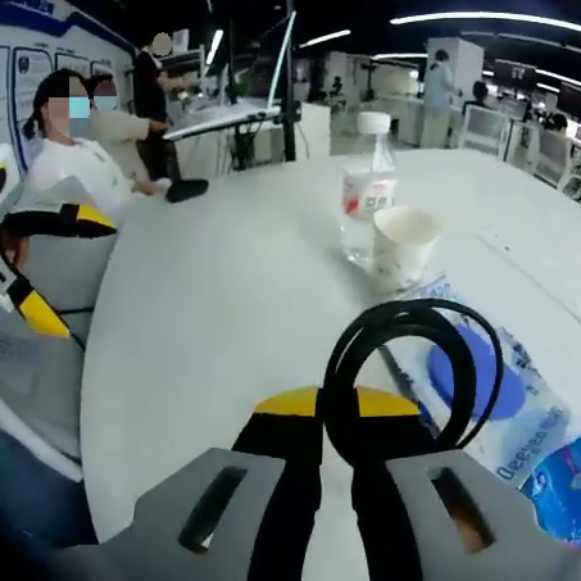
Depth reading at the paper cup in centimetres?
~26.8 centimeters
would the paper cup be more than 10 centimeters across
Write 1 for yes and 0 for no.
0
